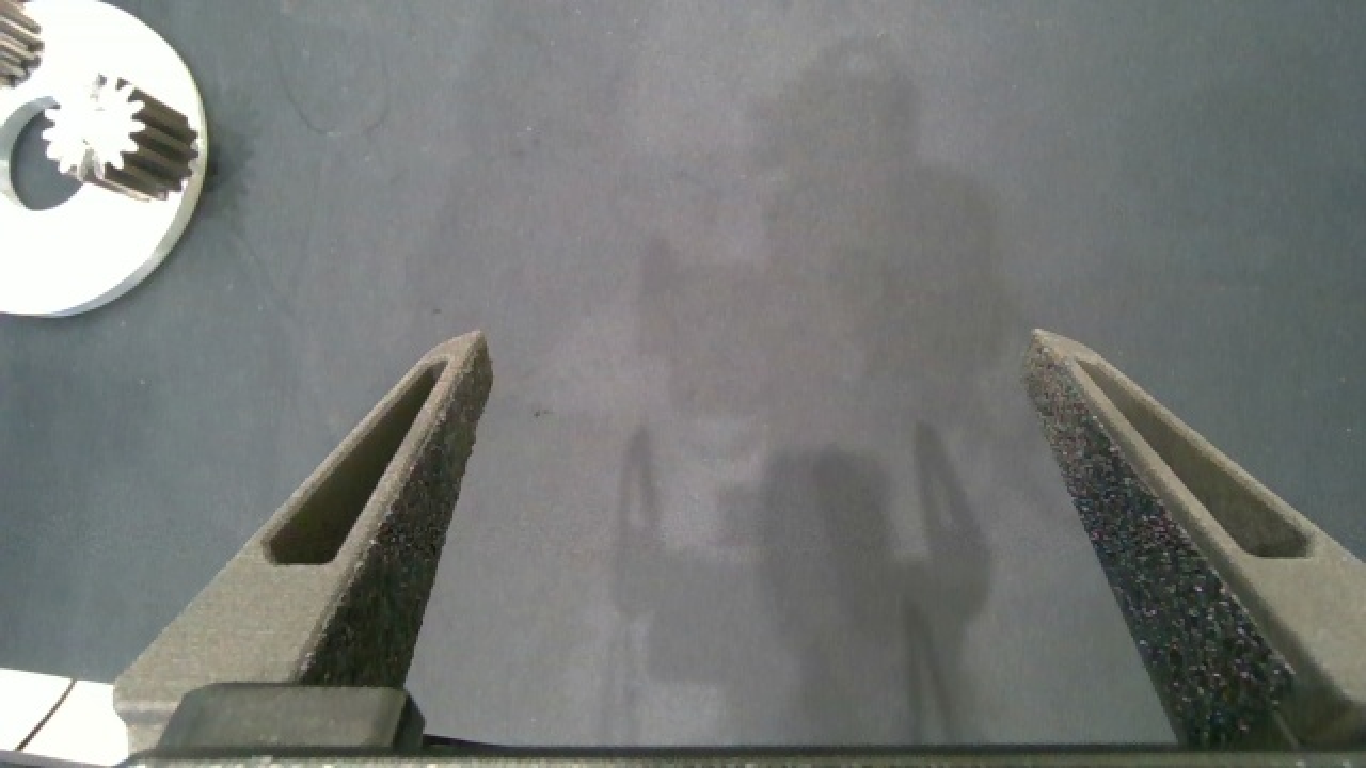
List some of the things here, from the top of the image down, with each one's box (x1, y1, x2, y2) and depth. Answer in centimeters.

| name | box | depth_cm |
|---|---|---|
| white object | [0, 0, 209, 316] | 28.4 |
| metal gear | [43, 75, 198, 201] | 25.5 |

